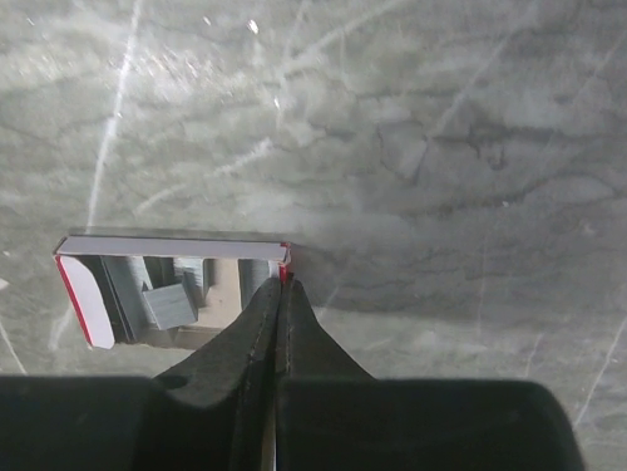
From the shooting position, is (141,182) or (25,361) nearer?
(141,182)

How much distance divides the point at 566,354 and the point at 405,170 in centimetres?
8.4

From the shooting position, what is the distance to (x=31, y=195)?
0.140m

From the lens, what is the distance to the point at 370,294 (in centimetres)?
15.0

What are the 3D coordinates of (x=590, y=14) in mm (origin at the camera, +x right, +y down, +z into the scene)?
(58, -46, 103)

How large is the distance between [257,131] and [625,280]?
0.110m

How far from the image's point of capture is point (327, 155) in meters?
0.125

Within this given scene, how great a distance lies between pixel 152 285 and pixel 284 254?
4.2 centimetres

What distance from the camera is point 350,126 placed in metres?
0.121

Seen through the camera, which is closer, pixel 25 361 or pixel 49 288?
pixel 49 288

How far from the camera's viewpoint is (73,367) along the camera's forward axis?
18.3 centimetres

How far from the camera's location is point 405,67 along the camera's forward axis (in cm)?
11.2

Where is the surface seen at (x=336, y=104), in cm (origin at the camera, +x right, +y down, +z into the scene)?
(0.6, -3.1, 11.8)

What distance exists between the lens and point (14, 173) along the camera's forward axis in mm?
136

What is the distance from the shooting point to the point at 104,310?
0.490 ft

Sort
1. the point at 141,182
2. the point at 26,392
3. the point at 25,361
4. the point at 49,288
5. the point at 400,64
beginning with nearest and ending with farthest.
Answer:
the point at 26,392, the point at 400,64, the point at 141,182, the point at 49,288, the point at 25,361

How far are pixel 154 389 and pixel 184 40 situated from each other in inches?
3.81

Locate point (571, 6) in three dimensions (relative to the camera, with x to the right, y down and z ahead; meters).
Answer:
(0.053, -0.047, 0.102)

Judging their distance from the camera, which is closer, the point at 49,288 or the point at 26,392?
the point at 26,392

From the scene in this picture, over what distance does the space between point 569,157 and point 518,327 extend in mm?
57

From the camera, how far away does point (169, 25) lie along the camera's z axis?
0.362ft

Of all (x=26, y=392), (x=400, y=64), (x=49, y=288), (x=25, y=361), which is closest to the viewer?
(x=26, y=392)

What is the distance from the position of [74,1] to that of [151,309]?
8.6 centimetres
